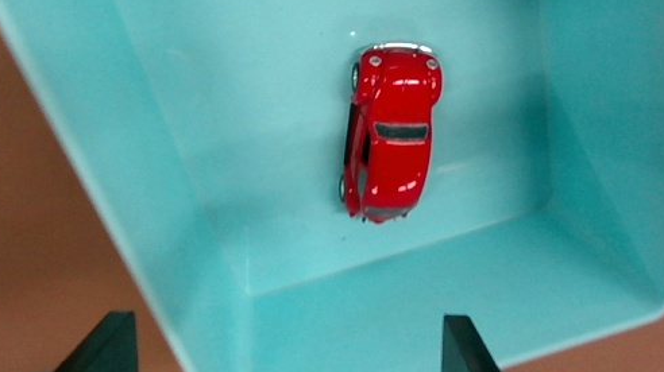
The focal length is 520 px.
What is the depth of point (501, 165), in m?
0.335
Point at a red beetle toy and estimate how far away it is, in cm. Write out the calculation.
Location: (393, 130)
Edge pixels: (380, 222), (401, 44)
Apparent size = sqrt((401 - 380)^2 + (222 - 44)^2) = 179 px
Real size ≈ 10.3 cm
Distance = focal length * real size / apparent size = 520 * 10.3 / 179 = 29.9 cm
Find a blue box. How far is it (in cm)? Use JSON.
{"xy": [595, 81], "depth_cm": 26.9}
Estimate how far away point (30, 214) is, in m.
0.295
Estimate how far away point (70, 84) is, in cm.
19.2
